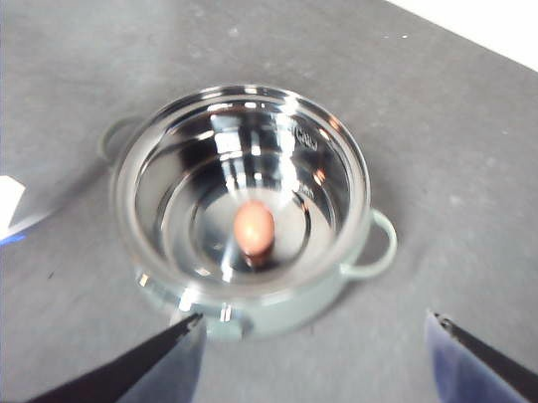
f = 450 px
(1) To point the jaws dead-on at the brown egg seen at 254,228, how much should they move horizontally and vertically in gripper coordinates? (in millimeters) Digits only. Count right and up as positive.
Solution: -71, -82
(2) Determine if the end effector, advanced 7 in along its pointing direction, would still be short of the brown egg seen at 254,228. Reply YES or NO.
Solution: YES
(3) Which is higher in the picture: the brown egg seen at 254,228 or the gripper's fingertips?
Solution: the brown egg seen at 254,228
